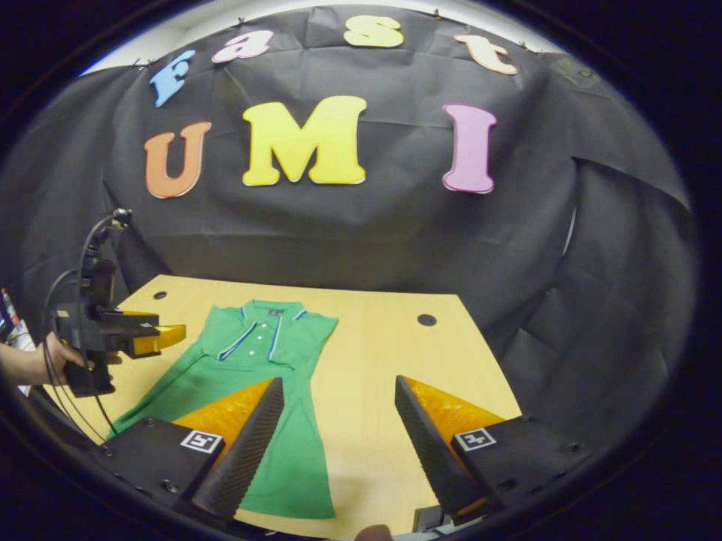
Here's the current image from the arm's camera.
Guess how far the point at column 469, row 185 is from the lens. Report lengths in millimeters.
581 millimeters

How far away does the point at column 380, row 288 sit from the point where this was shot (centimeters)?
76.1 centimeters

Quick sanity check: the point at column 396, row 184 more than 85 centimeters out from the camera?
no

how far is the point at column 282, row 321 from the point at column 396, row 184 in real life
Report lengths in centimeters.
49.8 centimeters

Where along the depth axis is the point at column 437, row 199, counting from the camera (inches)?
24.1 inches

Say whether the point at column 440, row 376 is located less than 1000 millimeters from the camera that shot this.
yes

